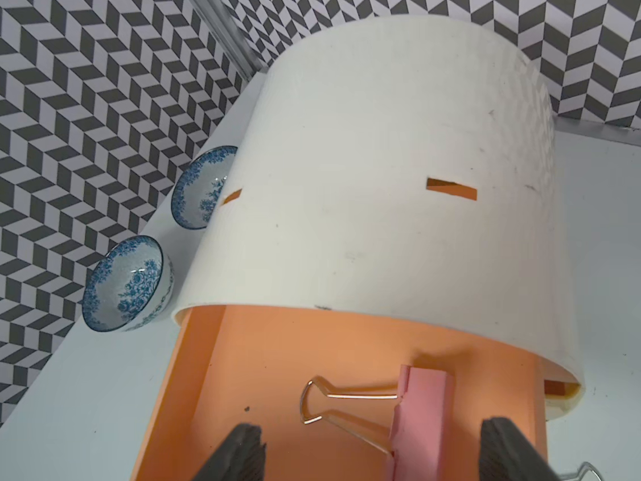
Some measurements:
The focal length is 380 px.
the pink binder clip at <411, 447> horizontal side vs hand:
Right
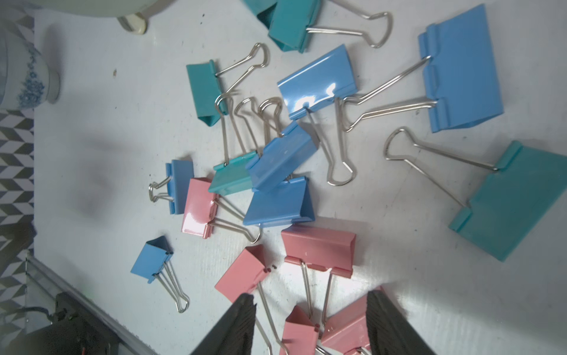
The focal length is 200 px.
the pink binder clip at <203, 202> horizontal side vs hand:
Left
